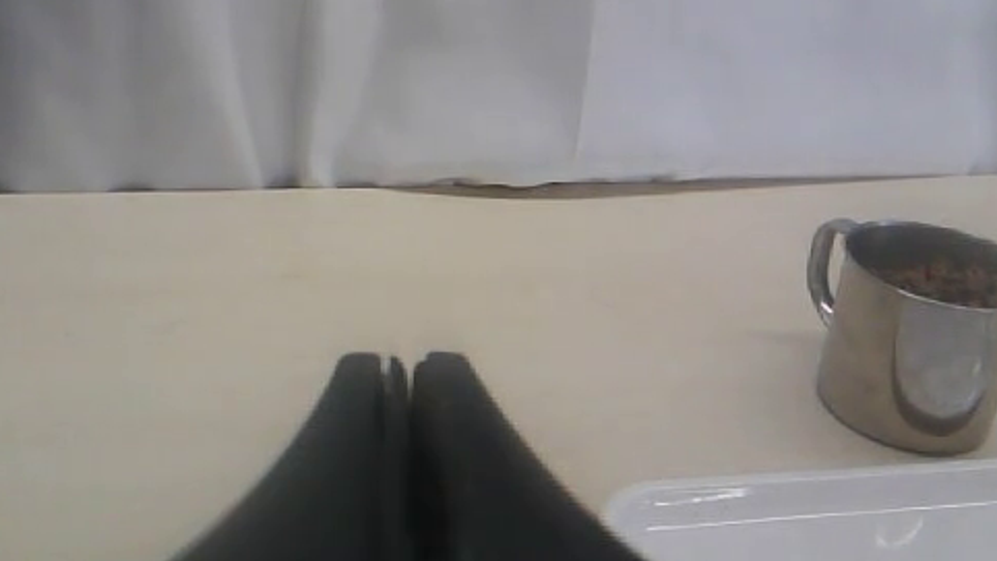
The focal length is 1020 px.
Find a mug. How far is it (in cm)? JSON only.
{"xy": [923, 319], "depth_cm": 43.8}
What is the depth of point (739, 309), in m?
0.570
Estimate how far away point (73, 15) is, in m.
0.626
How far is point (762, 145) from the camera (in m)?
0.713
